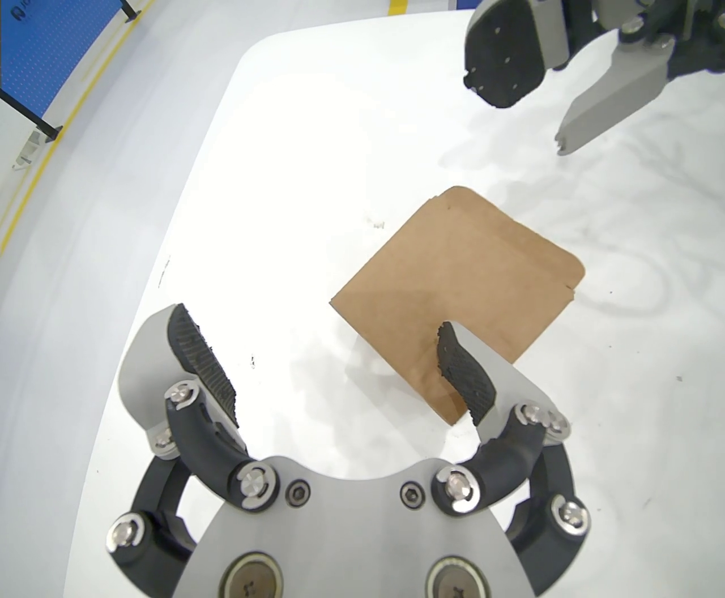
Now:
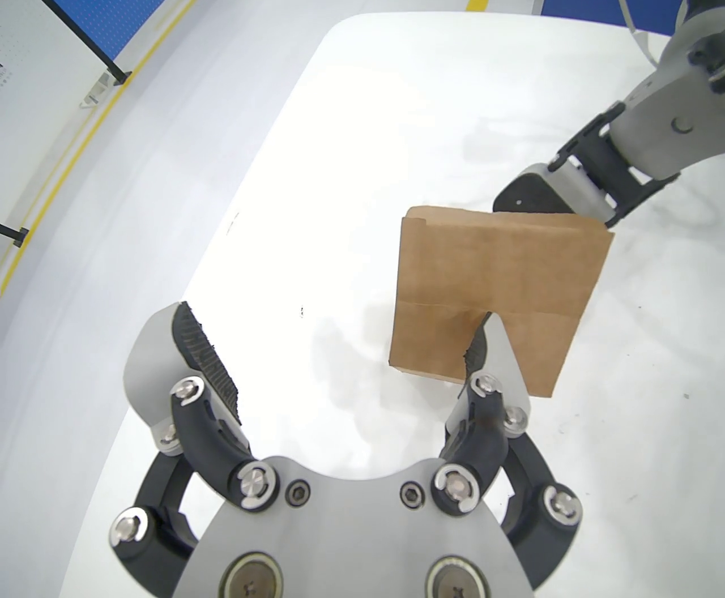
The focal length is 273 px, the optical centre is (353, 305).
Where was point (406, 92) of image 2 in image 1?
[331, 107]
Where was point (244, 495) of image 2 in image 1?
on the gripper
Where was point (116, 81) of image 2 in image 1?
[48, 138]
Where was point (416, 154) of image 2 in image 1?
[351, 169]
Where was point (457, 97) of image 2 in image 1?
[383, 105]
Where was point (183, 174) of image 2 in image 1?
[129, 221]
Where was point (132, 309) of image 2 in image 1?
[94, 372]
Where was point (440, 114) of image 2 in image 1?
[369, 125]
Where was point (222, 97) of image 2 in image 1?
[160, 137]
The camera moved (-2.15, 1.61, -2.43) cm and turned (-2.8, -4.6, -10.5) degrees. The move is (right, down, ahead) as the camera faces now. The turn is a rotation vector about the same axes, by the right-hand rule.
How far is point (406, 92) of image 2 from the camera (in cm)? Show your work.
Match in image 1: (331, 107)
Lens distortion: too large to triangulate
Depth by eye ≈ 30.5 cm
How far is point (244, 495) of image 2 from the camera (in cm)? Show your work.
Match in image 1: it moves with the camera, so can't triangulate
Depth by eye ≈ 5.7 cm
